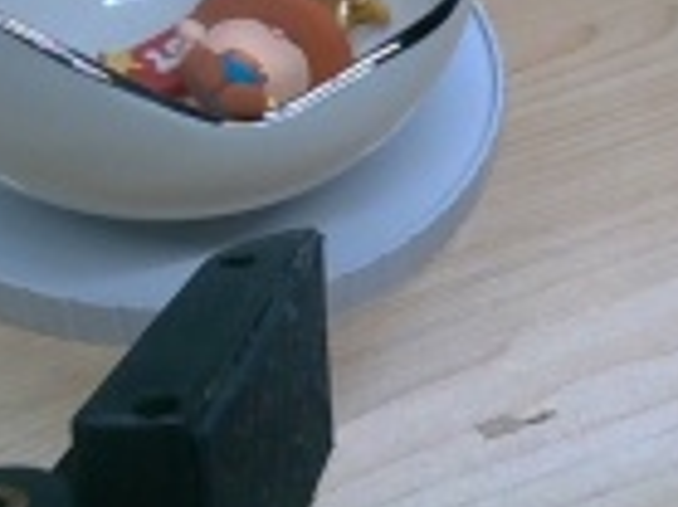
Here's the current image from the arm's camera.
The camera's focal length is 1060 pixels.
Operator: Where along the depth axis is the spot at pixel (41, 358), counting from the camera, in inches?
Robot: 12.1 in
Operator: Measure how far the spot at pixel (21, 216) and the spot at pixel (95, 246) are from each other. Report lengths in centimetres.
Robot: 2.3 cm
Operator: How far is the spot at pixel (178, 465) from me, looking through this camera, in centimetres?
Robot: 7.4 cm
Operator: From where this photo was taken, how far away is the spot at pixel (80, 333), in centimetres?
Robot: 30.7 cm
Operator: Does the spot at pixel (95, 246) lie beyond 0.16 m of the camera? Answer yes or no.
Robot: Yes
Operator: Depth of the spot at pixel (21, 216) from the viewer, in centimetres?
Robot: 31.4 cm
